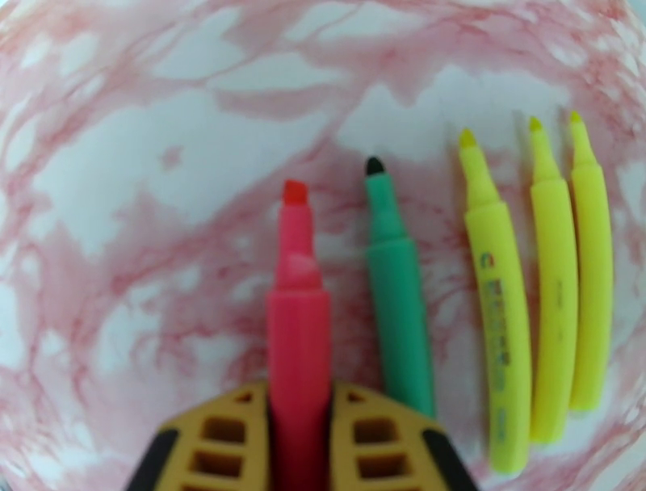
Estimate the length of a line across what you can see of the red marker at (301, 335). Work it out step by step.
Real size ≈ 1.5 cm
Opposite edges: (268, 336), (330, 335)
Apparent size = √((330 - 268)² + (336 - 335)²) = 62 px
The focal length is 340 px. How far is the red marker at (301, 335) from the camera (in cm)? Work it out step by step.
Distance from the camera = focal length × real size / apparent size = 340 × 1.5 / 62 = 8.2 cm
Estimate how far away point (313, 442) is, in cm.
6.8
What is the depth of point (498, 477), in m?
0.085
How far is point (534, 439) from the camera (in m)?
0.077
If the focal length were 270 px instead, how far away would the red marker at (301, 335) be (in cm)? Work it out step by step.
Distance from the camera = focal length × real size / apparent size = 270 × 1.5 / 62 = 6.5 cm
